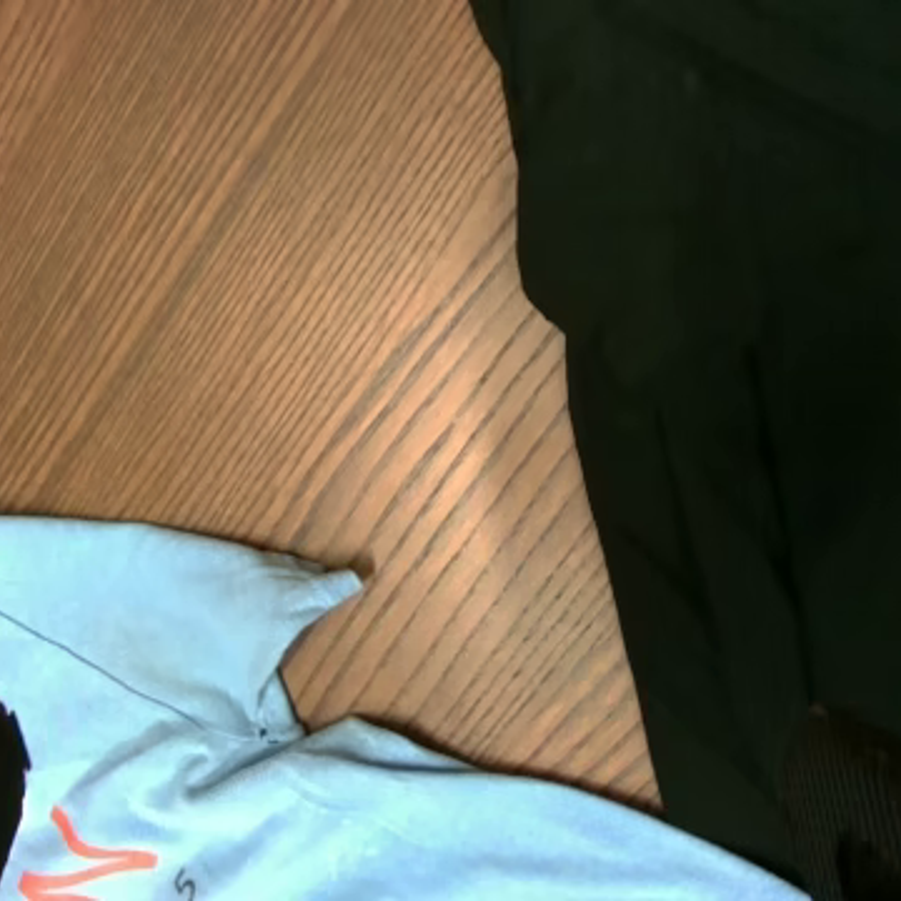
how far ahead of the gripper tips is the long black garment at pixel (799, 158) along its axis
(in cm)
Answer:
19.0 cm
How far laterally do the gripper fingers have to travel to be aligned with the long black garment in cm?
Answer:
12.1 cm right
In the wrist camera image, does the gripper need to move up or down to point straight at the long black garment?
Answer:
up
